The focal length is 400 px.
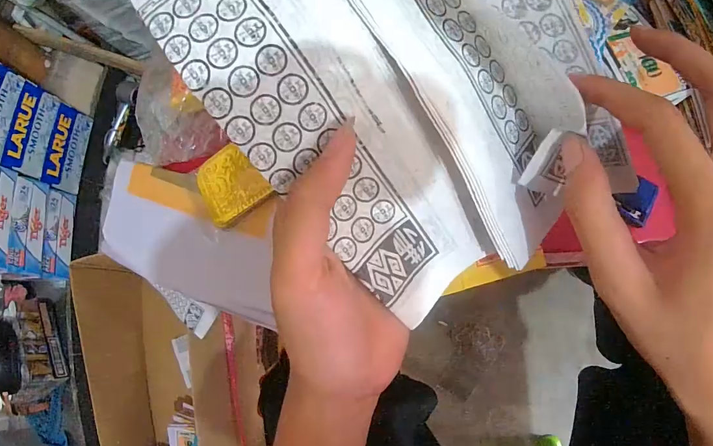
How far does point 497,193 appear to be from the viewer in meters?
0.170

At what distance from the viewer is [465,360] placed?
69.7cm

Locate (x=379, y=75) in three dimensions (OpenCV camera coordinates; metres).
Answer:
(0.007, -0.059, 0.152)

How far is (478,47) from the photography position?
16.6 cm

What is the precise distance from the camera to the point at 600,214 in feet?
0.436

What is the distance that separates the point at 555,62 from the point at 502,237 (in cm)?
8.8

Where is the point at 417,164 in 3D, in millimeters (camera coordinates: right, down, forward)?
(26, -26, 172)

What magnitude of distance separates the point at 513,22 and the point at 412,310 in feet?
0.486

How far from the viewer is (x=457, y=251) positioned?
0.201 meters

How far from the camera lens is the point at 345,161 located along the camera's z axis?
0.150m

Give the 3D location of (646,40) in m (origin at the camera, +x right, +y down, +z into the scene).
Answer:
(0.116, -0.083, 0.124)

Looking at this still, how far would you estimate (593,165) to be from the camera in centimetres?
13.7

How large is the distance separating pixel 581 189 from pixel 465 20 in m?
0.093

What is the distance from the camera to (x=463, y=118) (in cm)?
15.8

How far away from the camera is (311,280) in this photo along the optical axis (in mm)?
150
